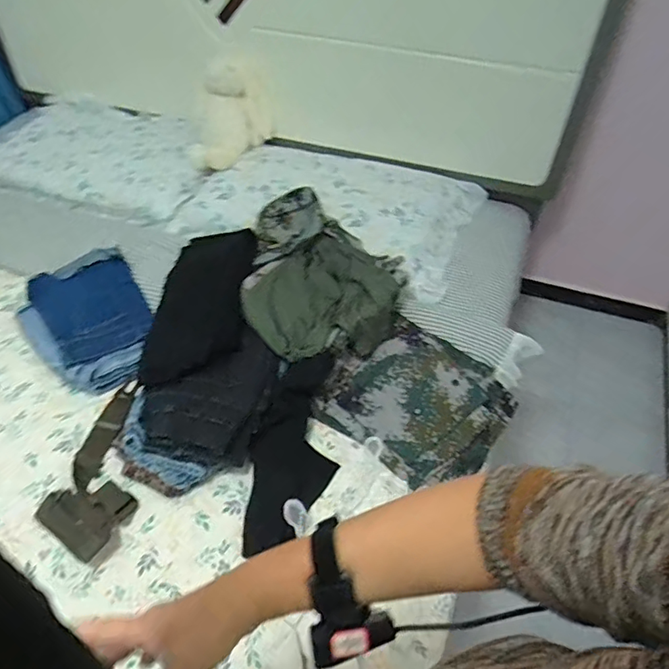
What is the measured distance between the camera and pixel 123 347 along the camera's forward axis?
1120 mm

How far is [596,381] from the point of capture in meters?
1.58

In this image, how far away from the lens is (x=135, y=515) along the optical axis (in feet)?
3.13

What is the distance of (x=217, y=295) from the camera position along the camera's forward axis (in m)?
1.16

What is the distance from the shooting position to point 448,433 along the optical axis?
1014 millimetres

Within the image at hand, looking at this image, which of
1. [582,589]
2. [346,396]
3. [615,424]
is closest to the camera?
[582,589]

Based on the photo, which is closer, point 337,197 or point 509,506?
point 509,506

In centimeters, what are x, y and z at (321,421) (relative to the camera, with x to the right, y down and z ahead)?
(-2.6, 18.0, 106.2)

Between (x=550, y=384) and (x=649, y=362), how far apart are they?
11.54 inches

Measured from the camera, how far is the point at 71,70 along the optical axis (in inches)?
64.84

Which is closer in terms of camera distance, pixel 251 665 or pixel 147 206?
pixel 251 665

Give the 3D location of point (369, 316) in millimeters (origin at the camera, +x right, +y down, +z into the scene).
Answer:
(71, -37, 1065)

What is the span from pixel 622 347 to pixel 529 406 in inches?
13.27

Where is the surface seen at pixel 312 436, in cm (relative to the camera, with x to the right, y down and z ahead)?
(-4.4, 20.5, 103.6)

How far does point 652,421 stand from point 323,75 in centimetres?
139.1

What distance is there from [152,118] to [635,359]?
171.0 cm

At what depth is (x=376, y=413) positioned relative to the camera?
3.472 ft

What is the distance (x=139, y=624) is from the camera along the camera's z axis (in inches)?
15.65

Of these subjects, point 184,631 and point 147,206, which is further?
point 147,206

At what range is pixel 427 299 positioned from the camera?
4.019 feet

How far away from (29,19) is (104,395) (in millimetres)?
1258

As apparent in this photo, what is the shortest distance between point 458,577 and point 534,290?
5.153 feet

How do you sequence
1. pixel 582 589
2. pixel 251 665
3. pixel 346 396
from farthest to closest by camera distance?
pixel 346 396, pixel 251 665, pixel 582 589
